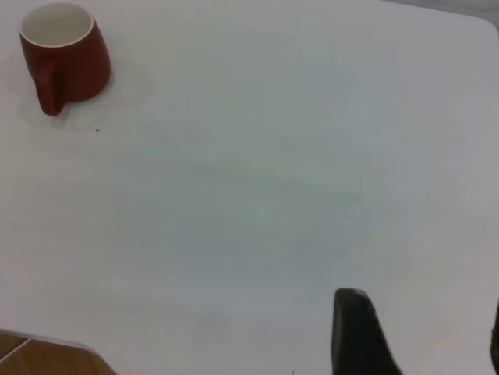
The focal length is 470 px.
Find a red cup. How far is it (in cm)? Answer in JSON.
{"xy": [66, 56], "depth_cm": 51.8}
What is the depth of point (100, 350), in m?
0.429
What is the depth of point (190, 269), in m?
0.472
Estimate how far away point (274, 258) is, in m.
0.481
